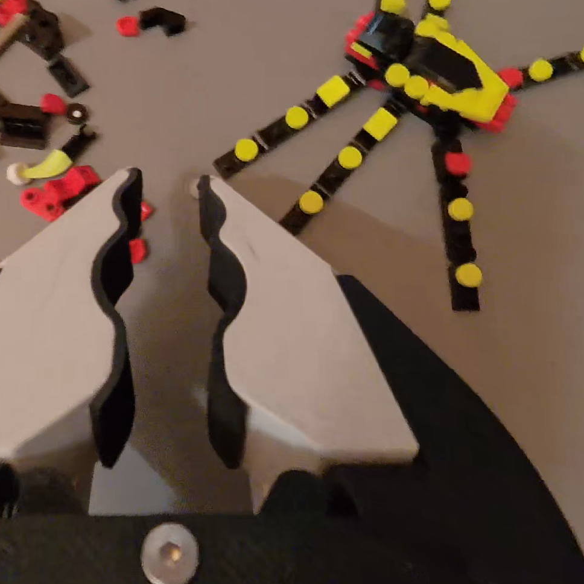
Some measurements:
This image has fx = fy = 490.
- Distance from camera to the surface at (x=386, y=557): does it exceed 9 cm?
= no
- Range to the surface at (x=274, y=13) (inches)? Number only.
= 7.6
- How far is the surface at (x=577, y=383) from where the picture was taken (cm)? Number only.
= 20.2
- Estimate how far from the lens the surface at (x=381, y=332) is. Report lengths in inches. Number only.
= 3.5
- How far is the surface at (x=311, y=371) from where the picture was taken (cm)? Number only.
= 8.0
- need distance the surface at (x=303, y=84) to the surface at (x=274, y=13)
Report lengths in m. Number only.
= 0.035
